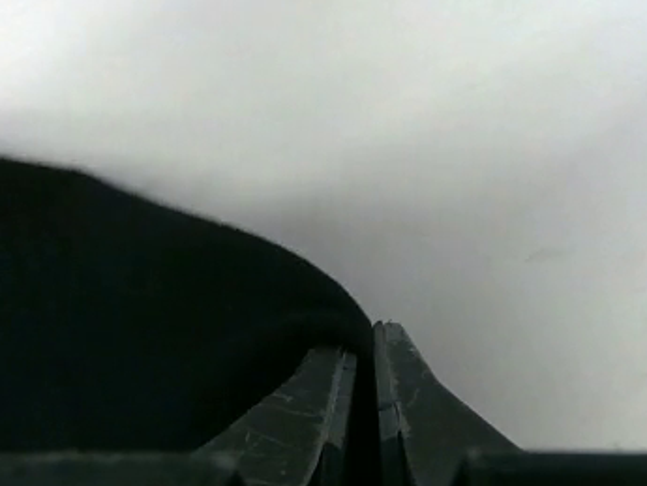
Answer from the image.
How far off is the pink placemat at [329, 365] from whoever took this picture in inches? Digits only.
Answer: no pink placemat in view
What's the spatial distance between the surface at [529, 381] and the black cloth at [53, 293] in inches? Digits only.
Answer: 5.4
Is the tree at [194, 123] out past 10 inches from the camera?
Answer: not in this picture
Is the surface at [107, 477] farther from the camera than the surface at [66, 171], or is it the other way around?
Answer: surface at [66, 171]
